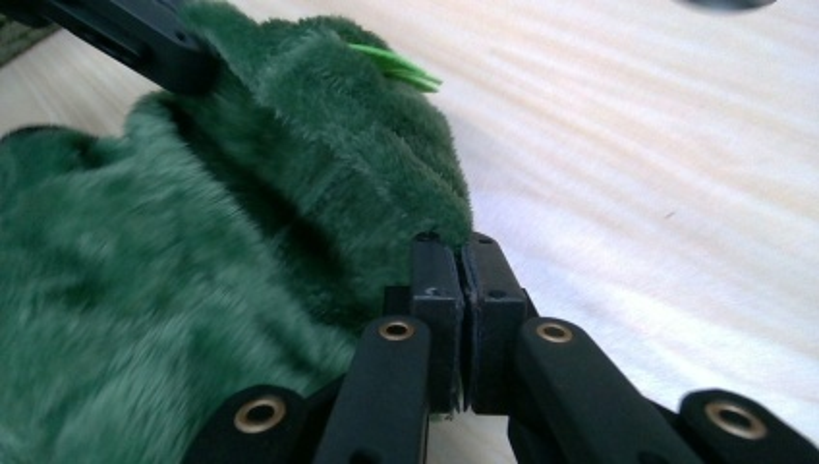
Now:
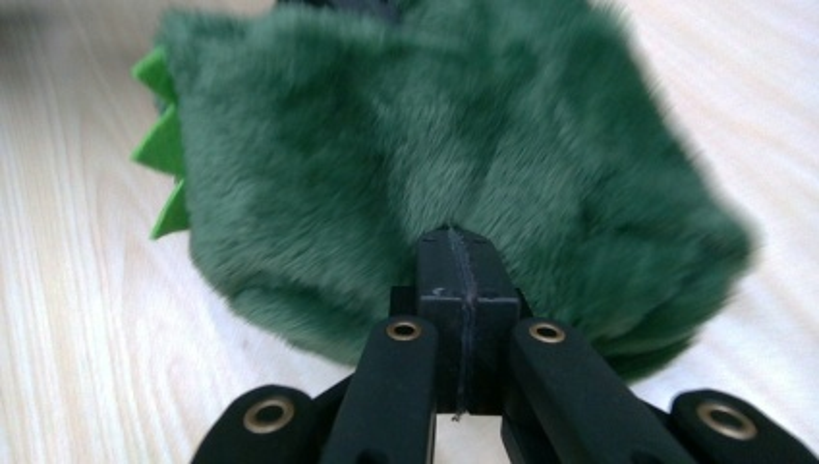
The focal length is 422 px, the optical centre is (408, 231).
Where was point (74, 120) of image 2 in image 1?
out of view
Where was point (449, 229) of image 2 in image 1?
moved
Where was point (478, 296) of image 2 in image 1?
on the gripper
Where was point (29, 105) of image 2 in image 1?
out of view
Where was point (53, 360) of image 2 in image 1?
out of view
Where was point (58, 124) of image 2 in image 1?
out of view
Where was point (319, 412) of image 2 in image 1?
on the gripper
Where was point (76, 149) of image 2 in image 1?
out of view
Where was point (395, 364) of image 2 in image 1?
on the gripper
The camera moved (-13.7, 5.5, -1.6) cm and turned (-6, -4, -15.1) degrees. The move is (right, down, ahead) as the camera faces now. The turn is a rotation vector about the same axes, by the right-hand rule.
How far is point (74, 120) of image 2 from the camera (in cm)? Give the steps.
In image 1: out of view, so can't triangulate
Depth by eye ≈ 20.1 cm
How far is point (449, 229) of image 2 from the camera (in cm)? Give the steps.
In image 1: it moved, so can't triangulate
Depth by eye ≈ 10.0 cm
